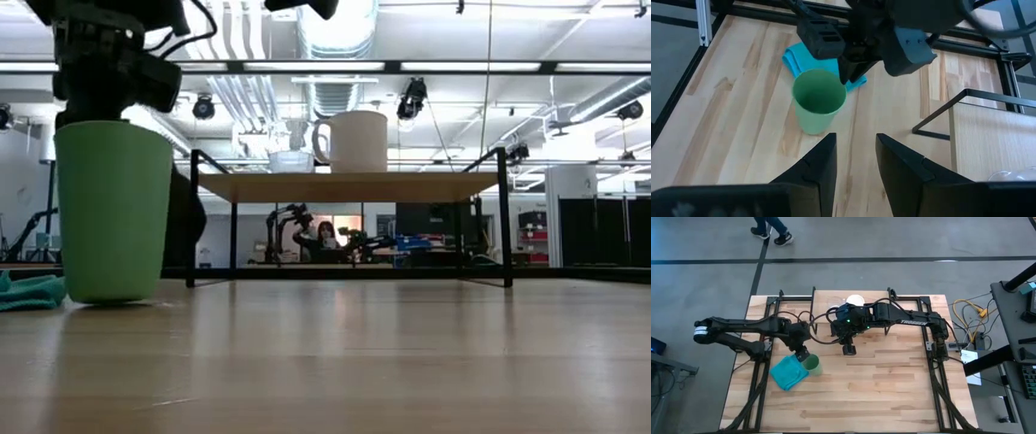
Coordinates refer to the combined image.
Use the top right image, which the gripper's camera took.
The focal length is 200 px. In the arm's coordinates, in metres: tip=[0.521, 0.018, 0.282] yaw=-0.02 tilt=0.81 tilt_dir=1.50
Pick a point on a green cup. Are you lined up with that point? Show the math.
Green cup: at (818, 99)
Spot straight below the gripper: (841, 184)
Error right in the image ~ -0.047 m
Error up in the image ~ 0.153 m
Image right, in the arm's axes = (cos(yaw), sin(yaw)) = (cos(-0.02), sin(-0.02)) = (1.000, -0.020)
Image up, in the arm's axes = (-sin(yaw), cos(yaw)) = (0.020, 1.000)
Move = error right * image right + error up * image up = -0.047 * (1.000, -0.020) + 0.153 * (0.020, 1.000) = (-0.044, 0.154) m
Target = tip + move = (0.521, 0.018) + (-0.044, 0.154) = (0.477, 0.172) m
Length of the move = sqrt((-0.044)**2 + 0.154**2) = 0.160 m
Lined up (within 0.02 m)? 0.160 >= 0.02, so no
